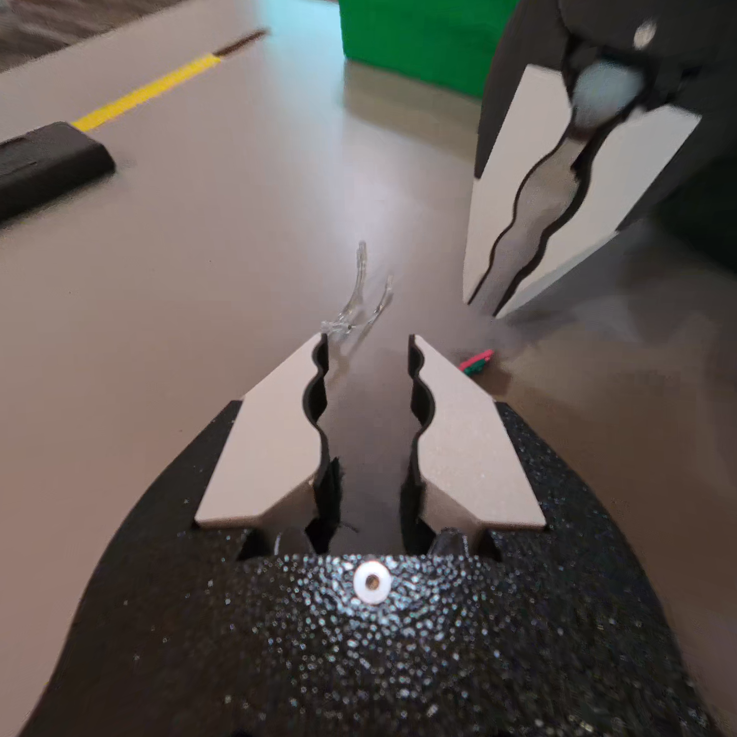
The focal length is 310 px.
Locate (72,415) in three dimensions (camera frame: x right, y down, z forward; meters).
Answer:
(-0.160, 0.025, 0.167)

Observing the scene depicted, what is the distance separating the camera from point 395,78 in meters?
0.383

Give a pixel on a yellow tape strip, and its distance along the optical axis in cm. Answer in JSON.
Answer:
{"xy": [147, 93], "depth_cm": 34.0}

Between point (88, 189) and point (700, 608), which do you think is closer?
point (700, 608)

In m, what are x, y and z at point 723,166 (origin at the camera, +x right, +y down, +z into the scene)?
(0.229, -0.131, 0.200)

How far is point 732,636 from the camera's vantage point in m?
0.130

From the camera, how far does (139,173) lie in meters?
0.271

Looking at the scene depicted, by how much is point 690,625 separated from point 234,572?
193 millimetres

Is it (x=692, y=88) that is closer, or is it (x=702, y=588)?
(x=692, y=88)

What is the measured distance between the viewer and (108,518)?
0.473 ft

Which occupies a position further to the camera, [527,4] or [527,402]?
[527,402]

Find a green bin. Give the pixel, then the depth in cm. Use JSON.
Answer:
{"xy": [418, 36], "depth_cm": 34.6}

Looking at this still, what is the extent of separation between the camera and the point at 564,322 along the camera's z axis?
0.208 metres

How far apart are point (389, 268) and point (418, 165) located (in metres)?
0.140

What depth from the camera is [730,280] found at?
0.231 metres

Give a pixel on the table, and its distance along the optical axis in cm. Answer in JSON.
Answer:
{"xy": [199, 279], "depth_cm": 21.6}

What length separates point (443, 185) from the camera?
11.01 inches

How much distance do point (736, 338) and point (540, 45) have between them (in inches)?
8.80

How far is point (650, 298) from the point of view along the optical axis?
0.221 meters

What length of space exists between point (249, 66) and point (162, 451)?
47.7 cm
